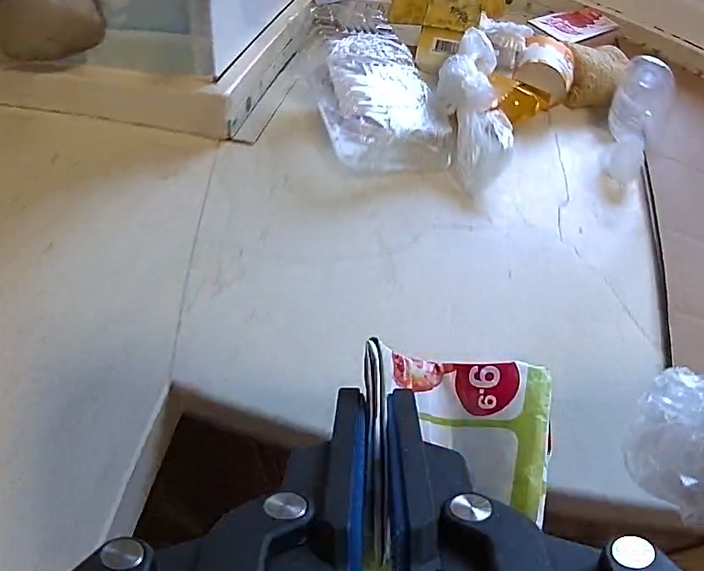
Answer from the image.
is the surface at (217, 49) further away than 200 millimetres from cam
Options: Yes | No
Yes
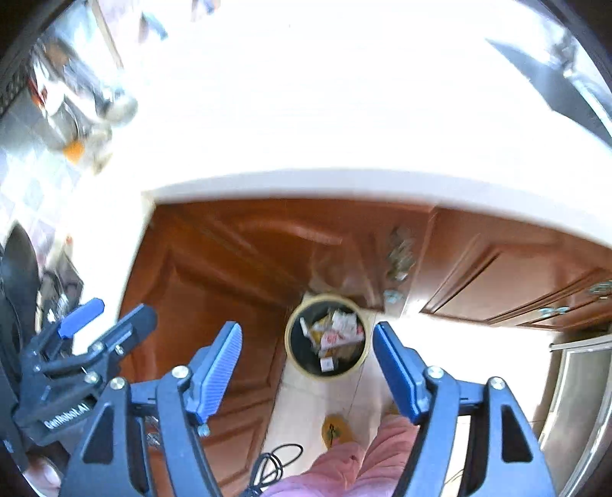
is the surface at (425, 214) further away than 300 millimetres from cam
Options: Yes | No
No
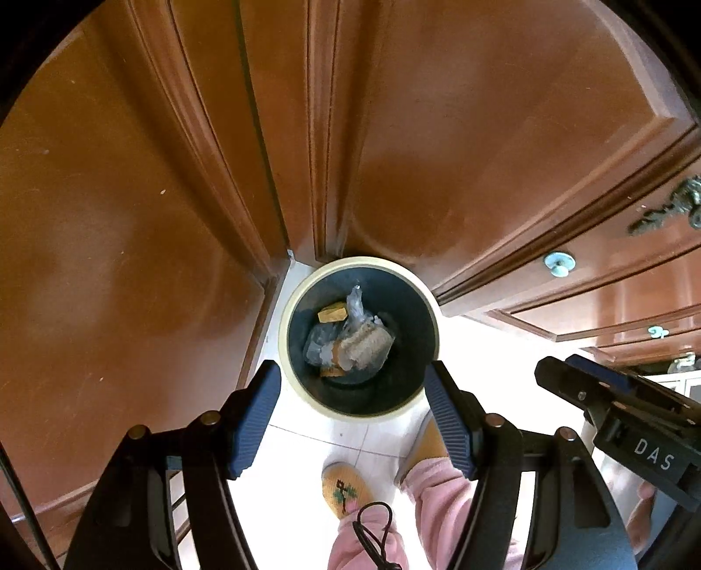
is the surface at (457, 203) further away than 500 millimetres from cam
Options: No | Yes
No
